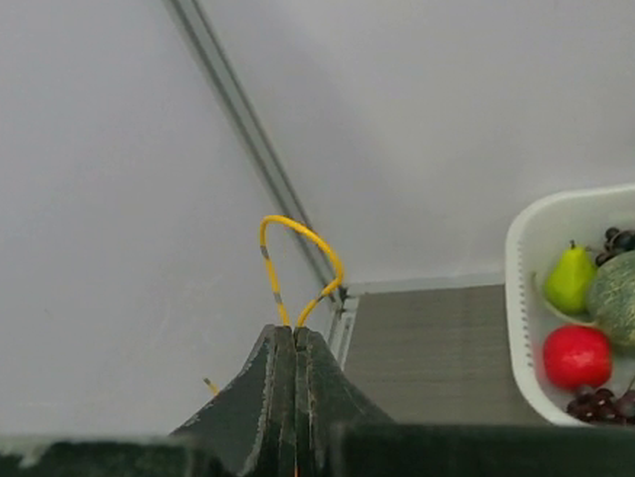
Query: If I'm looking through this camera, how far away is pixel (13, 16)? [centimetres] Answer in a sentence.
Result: The range from the camera to pixel (13, 16) is 46.4 centimeters.
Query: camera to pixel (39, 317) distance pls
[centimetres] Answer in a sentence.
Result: Pixel (39, 317) is at a depth of 45.8 centimeters.
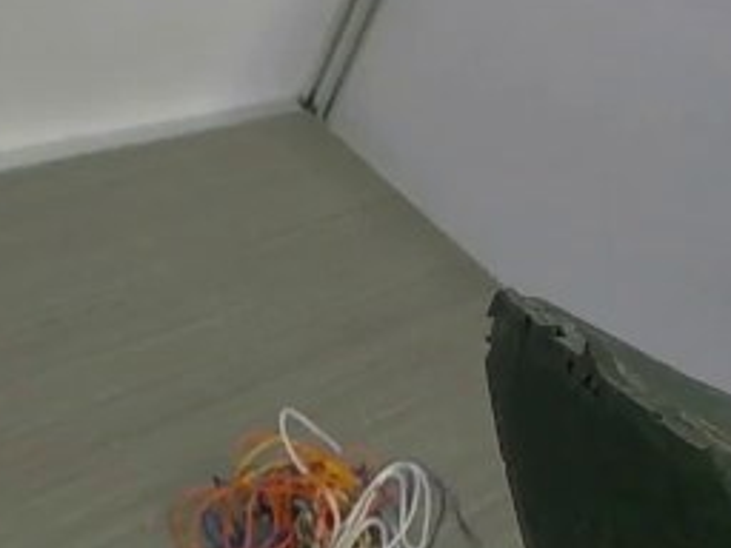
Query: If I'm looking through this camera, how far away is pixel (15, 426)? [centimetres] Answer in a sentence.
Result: The range from the camera to pixel (15, 426) is 67.7 centimeters.
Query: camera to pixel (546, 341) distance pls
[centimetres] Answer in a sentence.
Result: Pixel (546, 341) is at a depth of 13.2 centimeters.
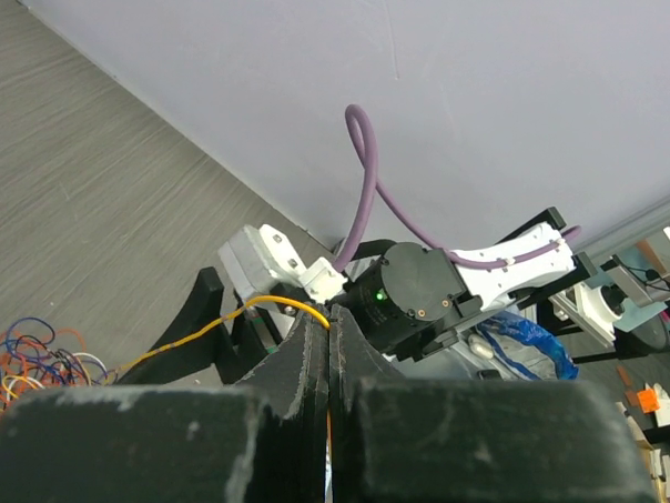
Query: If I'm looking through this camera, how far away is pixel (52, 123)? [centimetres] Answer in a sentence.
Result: The range from the camera to pixel (52, 123) is 62.4 centimeters.
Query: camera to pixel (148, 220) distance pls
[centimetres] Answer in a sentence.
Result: Pixel (148, 220) is at a depth of 63.5 centimeters.
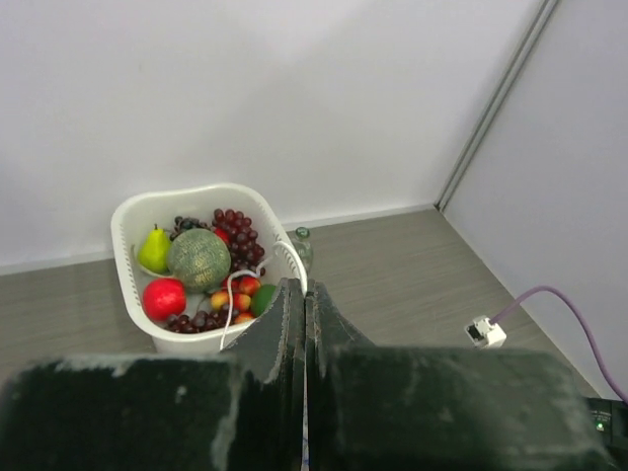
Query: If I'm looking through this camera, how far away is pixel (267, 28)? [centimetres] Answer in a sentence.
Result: The range from the camera to pixel (267, 28) is 65.7 centimeters.
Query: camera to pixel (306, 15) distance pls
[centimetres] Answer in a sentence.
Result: Pixel (306, 15) is at a depth of 66.7 centimeters.
